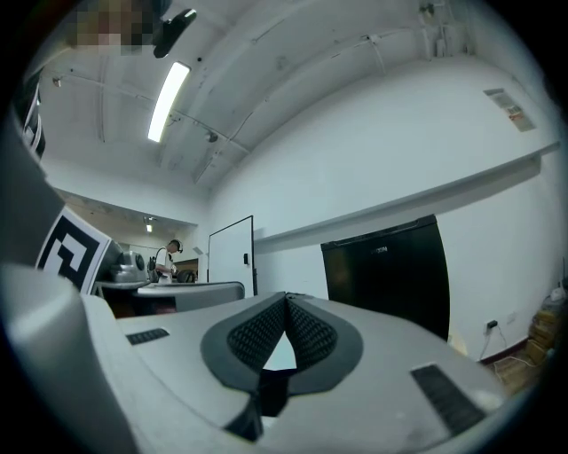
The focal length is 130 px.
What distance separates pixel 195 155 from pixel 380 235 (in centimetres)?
309.7

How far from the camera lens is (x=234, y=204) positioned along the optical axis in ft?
6.627

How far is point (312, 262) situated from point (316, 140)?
1204mm

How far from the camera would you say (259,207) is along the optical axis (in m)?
1.586

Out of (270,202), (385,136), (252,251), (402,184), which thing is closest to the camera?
(402,184)

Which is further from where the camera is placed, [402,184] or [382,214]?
[382,214]

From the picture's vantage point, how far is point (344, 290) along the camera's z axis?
40.4cm

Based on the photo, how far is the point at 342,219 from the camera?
1.019 m

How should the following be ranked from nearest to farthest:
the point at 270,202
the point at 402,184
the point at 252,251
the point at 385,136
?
1. the point at 402,184
2. the point at 385,136
3. the point at 252,251
4. the point at 270,202

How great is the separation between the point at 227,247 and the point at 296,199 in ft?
3.498

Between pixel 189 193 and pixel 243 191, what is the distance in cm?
169.7

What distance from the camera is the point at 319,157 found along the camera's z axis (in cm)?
116.1

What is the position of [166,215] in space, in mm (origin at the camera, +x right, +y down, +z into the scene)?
(-2372, -210, 2170)

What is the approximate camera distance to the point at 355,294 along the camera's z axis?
14.86 inches

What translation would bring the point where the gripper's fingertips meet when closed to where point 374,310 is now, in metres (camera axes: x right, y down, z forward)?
(0.284, 0.210, 0.218)

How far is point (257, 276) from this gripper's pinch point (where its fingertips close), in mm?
1665

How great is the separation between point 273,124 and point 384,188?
67.02 inches

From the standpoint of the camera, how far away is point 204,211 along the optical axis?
285.0 centimetres

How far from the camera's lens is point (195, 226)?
2808mm

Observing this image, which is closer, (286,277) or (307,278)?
(307,278)

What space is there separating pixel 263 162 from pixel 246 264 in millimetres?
1346

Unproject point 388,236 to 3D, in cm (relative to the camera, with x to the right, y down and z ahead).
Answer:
(31.1, 3.3, 34.4)

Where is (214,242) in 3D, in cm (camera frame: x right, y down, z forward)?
(-108.7, 26.4, 192.2)

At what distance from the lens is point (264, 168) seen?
5.512 ft

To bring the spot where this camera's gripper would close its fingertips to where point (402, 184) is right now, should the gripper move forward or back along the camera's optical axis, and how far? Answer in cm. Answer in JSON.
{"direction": "forward", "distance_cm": 59.0}

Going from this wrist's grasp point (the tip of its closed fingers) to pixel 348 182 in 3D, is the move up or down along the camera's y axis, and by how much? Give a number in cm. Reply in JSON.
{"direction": "up", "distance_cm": 38.7}

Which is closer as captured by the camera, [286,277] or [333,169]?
[333,169]
